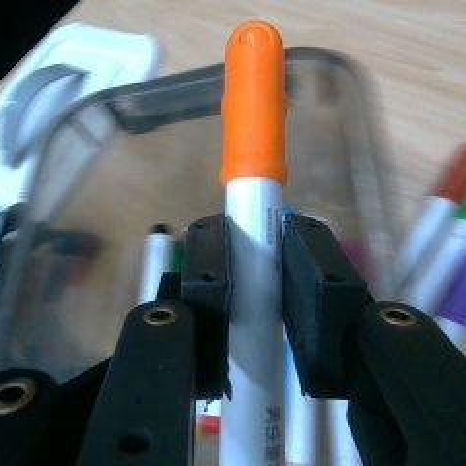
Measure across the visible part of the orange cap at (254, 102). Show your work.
Actual size ≈ 1.8 cm
Edge pixels: (222, 102), (286, 102)
Size in pixels = 286 - 222 = 64 px
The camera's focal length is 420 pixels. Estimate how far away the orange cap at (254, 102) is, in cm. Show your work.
Depth = focal length · actual size / size in pixels = 420 · 1.8 / 64 = 11.8 cm
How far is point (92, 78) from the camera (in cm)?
42.9
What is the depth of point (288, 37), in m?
0.372
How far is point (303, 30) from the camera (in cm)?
37.0
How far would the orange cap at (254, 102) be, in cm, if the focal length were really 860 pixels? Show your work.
Depth = focal length · actual size / size in pixels = 860 · 1.8 / 64 = 24.2 cm
